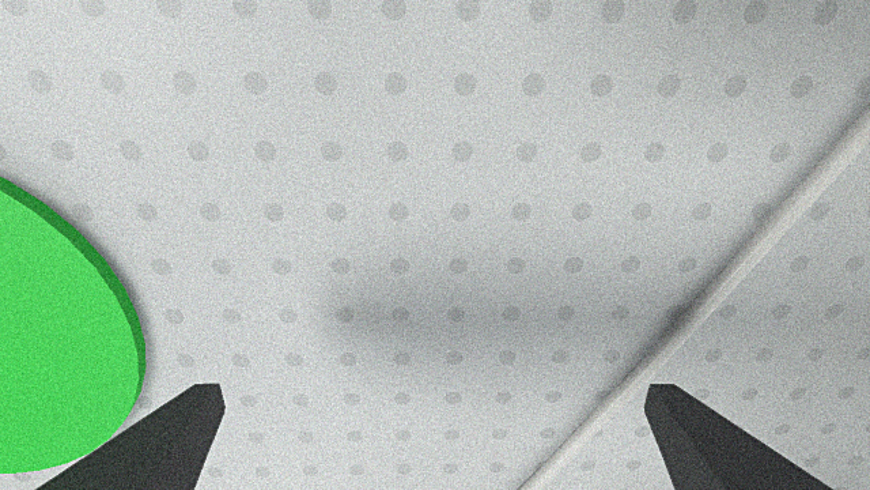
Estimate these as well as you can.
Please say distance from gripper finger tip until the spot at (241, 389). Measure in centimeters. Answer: about 6.5 cm
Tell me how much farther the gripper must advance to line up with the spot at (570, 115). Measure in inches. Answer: about 1.3 in
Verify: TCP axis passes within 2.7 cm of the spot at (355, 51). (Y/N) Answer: N
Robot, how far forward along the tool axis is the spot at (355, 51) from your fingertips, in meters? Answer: about 0.031 m
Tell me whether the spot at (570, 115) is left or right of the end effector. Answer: right
